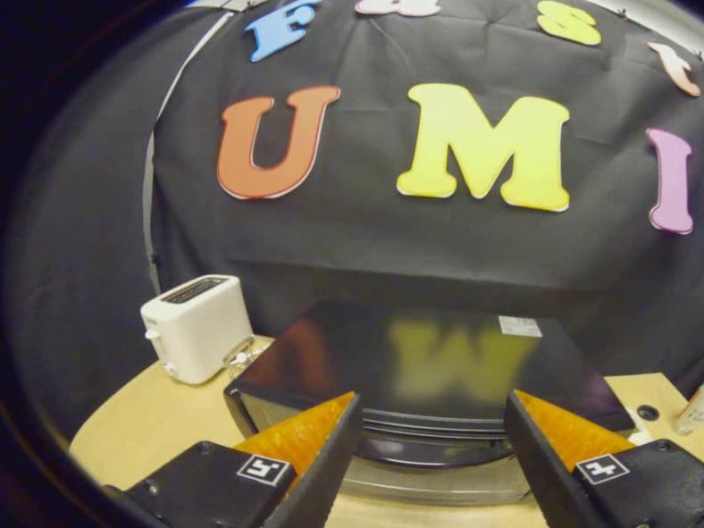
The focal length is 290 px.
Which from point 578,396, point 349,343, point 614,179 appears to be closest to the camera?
point 578,396

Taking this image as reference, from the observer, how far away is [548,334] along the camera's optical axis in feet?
0.87

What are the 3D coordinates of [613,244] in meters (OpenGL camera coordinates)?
(0.542, 0.065, -0.423)

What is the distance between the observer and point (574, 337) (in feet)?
1.59

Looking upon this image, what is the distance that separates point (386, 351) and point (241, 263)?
0.54m

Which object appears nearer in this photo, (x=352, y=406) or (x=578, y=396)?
(x=352, y=406)

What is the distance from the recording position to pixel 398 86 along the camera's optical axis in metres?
0.53

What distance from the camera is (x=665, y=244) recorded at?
0.36 meters

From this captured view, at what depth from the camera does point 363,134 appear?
566mm

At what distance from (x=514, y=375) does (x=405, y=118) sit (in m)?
0.58

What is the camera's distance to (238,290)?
60.6cm

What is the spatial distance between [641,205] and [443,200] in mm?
468

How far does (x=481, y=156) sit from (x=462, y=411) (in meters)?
0.54

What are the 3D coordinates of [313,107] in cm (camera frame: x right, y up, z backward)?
(-12.4, 42.0, -58.3)

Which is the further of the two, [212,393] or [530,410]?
[212,393]

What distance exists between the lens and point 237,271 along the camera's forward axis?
27.54 inches

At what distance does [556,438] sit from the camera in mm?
68

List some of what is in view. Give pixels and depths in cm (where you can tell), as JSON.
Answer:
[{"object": "toaster oven", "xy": [428, 363], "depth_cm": 23.7}, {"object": "white toaster", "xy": [198, 326], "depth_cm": 47.5}, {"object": "desk", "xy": [151, 415]}, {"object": "curved handle", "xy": [437, 451]}]
